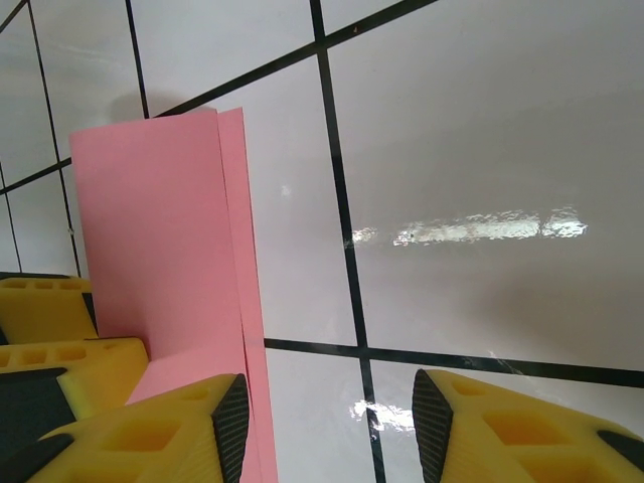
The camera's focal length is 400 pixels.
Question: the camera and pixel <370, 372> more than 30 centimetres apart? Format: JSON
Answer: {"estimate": false}

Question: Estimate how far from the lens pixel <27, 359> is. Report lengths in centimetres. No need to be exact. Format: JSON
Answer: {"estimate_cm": 15}

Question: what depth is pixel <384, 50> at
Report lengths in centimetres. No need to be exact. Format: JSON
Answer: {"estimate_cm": 11}

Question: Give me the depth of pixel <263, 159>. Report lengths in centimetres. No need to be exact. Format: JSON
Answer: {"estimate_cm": 15}

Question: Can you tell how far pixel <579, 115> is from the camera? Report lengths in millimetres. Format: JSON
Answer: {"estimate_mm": 89}

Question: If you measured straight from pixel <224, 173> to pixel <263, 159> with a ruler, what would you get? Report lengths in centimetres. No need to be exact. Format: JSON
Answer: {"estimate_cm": 2}

